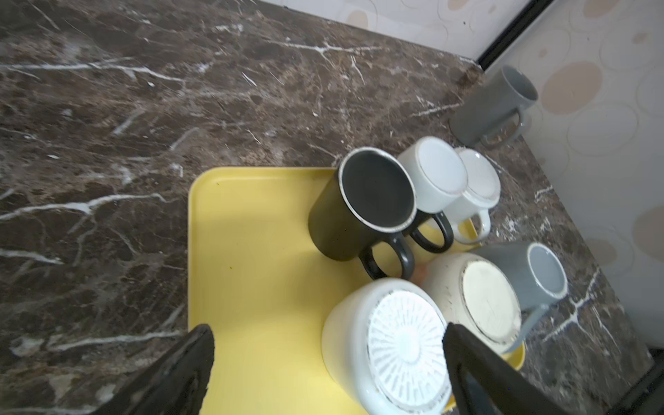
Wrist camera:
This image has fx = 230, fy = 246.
If the gripper moved sideways into the white mug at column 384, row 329, which side of the gripper, left or right, would lead into the contact, as the camera sees it? Answer: right
Hand placement for shoving the white mug toward the gripper: left or right side of it, from the camera's view? Answer: right
